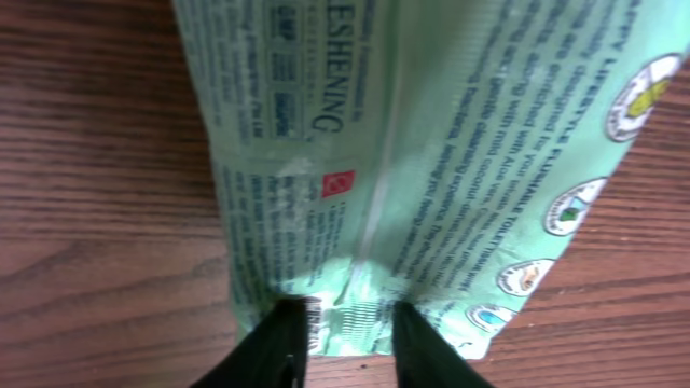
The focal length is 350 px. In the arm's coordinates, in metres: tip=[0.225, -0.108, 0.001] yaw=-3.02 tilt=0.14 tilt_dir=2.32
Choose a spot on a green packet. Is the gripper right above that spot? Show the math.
Green packet: at (425, 124)
Going straight down, the gripper lands at: (341, 311)
Error right in the image ≈ 0.016 m
Error up in the image ≈ 0.055 m
Image right, in the arm's axes = (cos(yaw), sin(yaw)) = (cos(-3.02), sin(-3.02)) = (-0.993, -0.121)
Image up, in the arm's axes = (-sin(yaw), cos(yaw)) = (0.121, -0.993)
Move = error right × image right + error up × image up = 0.016 × (-0.993, -0.121) + 0.055 × (0.121, -0.993) = (-0.009, -0.057) m
Target = tip + move = (0.225, -0.108) + (-0.009, -0.057) = (0.216, -0.165) m
Length of the move = √((-0.009)² + (-0.057)²) = 0.058 m
Lined up (within 0.02 m)? 0.058 ≥ 0.02, so no
